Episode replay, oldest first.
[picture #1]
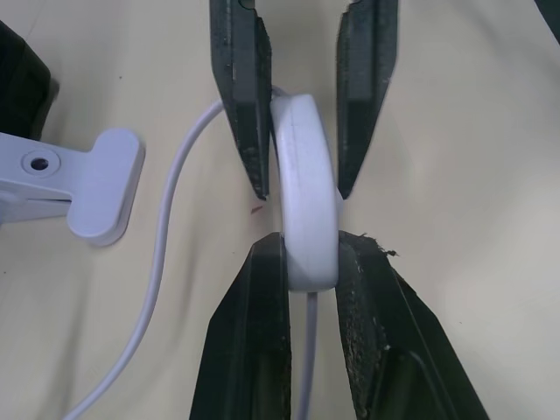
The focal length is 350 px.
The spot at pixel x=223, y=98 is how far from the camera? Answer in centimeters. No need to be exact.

9 centimeters.

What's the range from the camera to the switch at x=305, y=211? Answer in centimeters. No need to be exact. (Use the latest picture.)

9 centimeters.

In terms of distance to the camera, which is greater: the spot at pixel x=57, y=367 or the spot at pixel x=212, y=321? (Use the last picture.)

The spot at pixel x=57, y=367.

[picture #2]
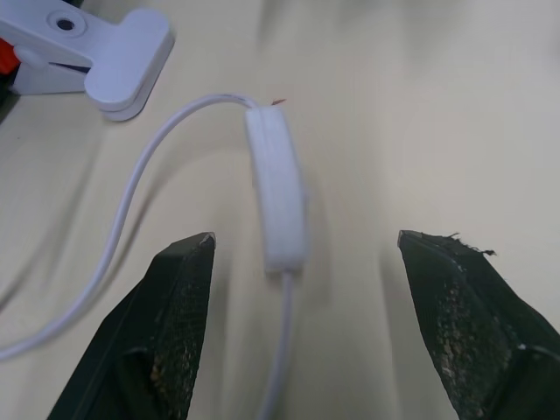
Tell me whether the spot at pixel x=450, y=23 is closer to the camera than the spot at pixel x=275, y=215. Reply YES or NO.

NO.

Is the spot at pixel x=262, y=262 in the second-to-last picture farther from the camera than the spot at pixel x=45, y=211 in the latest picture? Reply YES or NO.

NO.

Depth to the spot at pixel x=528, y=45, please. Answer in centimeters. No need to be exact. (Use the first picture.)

18 centimeters.

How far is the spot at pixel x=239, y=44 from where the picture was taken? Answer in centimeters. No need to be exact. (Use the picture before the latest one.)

9 centimeters.

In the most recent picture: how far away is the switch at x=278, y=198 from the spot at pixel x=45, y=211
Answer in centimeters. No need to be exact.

13 centimeters.

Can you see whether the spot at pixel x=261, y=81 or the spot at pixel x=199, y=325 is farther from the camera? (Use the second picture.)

The spot at pixel x=261, y=81.

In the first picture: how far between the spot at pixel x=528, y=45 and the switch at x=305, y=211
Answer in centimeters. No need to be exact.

18 centimeters.

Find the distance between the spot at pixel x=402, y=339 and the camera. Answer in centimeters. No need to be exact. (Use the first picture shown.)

6 centimeters.

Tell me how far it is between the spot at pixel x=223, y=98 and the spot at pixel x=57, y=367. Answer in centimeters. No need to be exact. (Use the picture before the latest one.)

16 centimeters.

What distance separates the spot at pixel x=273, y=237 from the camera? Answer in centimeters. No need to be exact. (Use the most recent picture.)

11 centimeters.

